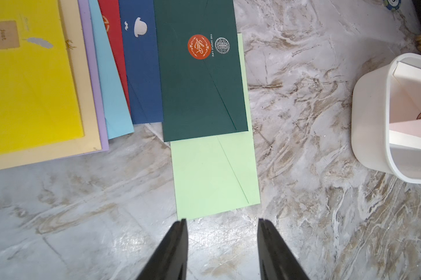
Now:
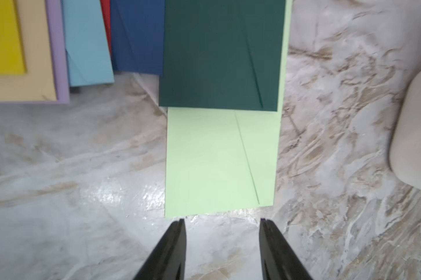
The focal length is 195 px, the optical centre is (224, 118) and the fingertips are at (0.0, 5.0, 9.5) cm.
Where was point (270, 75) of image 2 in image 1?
[237, 106]
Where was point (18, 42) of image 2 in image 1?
[80, 119]
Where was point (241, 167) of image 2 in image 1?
[229, 176]
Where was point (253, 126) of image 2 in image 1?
[233, 144]
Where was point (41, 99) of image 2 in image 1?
[93, 150]
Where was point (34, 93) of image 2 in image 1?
[88, 147]
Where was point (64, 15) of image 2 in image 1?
[103, 97]
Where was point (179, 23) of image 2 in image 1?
[170, 87]
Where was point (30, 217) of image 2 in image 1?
[88, 231]
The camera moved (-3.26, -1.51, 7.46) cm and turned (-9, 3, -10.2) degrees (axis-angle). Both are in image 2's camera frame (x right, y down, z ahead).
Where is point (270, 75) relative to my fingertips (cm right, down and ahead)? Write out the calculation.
Match in image 1: (237, 106)
Lens distortion: small
With the camera's turn undone = (237, 106) rotated by (9, -3, 10.2) degrees = (232, 77)
Parallax in x = 232 - 270 = -38 px
Pixels from centre = 232 - 224 = 8 px
Depth = (focal length * move right - pixels from centre * move ahead) / parallax = (195 * (-3.26) - 8 * 7.46) / (-38) = (-635.7 - 59.68) / (-38) = -695.38 / (-38) = 18.3 cm
Right of the camera: about 4.3 cm
Down from the camera: about -3.8 cm
From the fingertips = (right, down, depth) - fingertips = (4.3, -3.8, 18.3) - (0.0, 5.0, 9.5) = (4.3, -8.8, 8.8) cm
Would closing now pinch that exact spot? no
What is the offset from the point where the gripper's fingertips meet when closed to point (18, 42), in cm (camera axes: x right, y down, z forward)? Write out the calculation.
Match in image 1: (80, 119)
Lens distortion: small
With the camera's turn undone = (80, 119) rotated by (9, -3, 10.2) degrees = (65, 59)
Parallax in x = 65 - 18 = 47 px
Pixels from centre = 65 - 224 = -159 px
Depth = (focal length * move right - pixels from centre * move ahead) / parallax = (195 * (-3.26) - (-159) * 7.46) / 47 = (-635.7 - (-1186.14)) / 47 = 550.44 / 47 = 11.7 cm
Right of the camera: about -12.3 cm
Down from the camera: about -4.3 cm
From the fingertips = (right, down, depth) - fingertips = (-12.3, -4.3, 11.7) - (0.0, 5.0, 9.5) = (-12.3, -9.3, 2.2) cm
Would closing now pinch that exact spot? no
